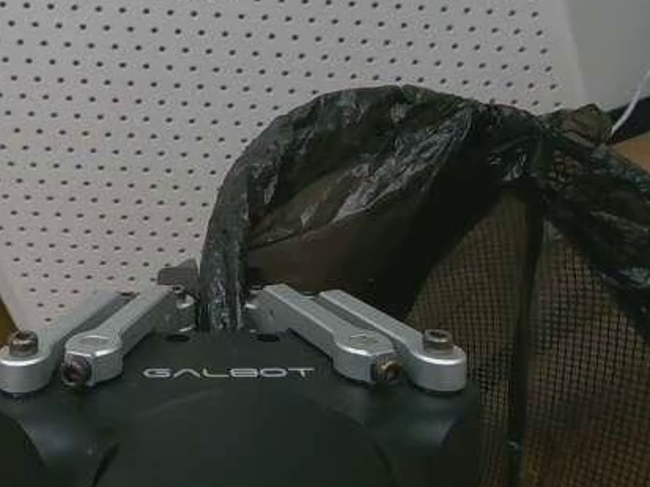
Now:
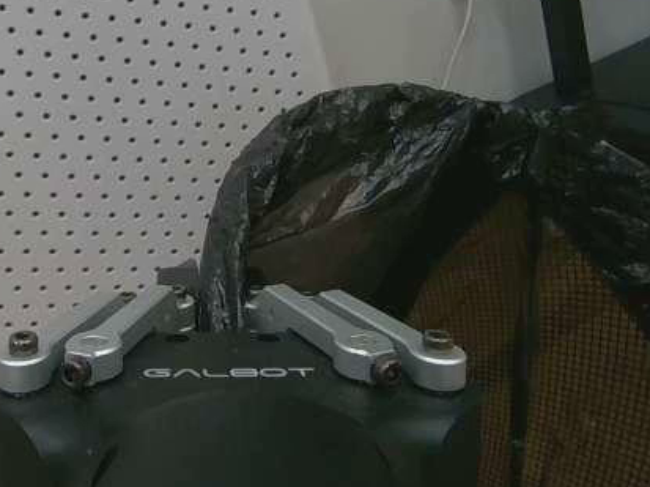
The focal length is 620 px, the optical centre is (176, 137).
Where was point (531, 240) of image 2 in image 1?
moved
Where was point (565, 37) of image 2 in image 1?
out of view
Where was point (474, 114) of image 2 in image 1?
on the gripper
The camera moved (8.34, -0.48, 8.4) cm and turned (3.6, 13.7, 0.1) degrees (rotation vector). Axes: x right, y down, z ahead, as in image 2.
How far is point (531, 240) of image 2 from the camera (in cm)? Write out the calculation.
In image 1: it moved, so can't triangulate
Depth by eye: about 27.8 cm
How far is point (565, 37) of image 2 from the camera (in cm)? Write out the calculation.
In image 1: out of view, so can't triangulate
Depth by eye: about 101.5 cm
